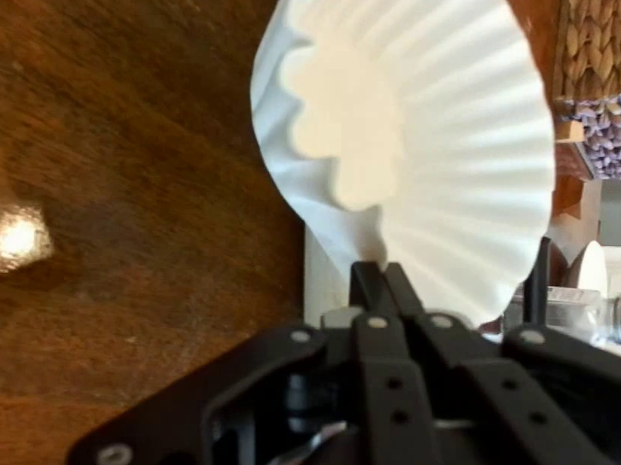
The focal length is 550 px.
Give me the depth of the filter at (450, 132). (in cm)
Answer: Depth: 20.3 centimeters.
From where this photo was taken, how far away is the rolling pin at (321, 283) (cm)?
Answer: Around 26.8 centimeters.
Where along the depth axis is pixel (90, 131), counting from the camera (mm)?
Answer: I'd estimate 191 millimeters.
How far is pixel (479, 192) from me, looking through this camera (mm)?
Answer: I'd estimate 210 millimeters.
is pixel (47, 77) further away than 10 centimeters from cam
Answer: yes
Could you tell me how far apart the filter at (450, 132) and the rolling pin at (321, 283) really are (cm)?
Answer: I get 9.9 centimeters.
